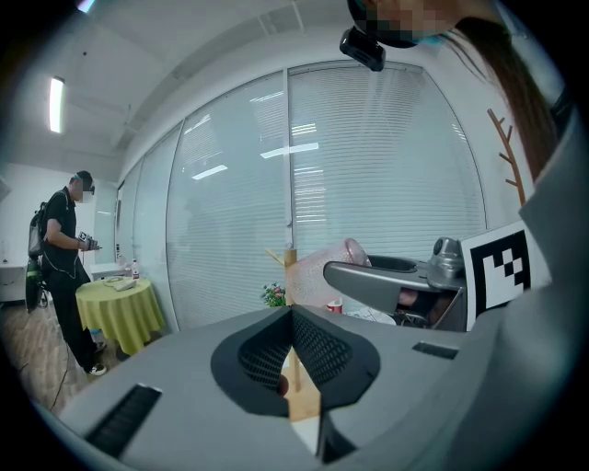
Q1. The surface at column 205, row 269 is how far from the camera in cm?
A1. about 77.3 cm

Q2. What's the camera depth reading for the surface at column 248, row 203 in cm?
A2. about 68.7 cm

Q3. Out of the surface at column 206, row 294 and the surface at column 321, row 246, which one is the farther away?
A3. the surface at column 206, row 294

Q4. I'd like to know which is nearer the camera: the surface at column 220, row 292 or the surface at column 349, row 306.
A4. the surface at column 349, row 306

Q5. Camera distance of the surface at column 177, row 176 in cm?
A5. about 85.7 cm

